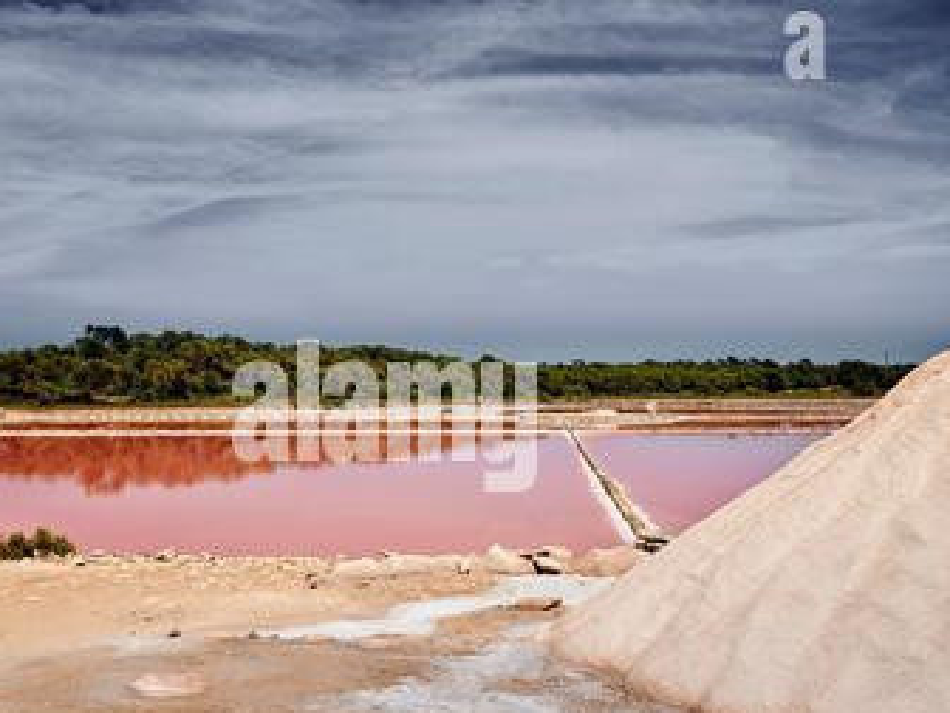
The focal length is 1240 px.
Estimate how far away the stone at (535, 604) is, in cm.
896.9
